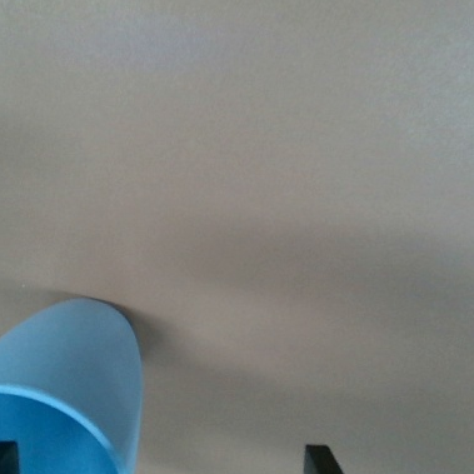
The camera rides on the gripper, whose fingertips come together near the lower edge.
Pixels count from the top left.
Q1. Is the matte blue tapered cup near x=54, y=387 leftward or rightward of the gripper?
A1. left

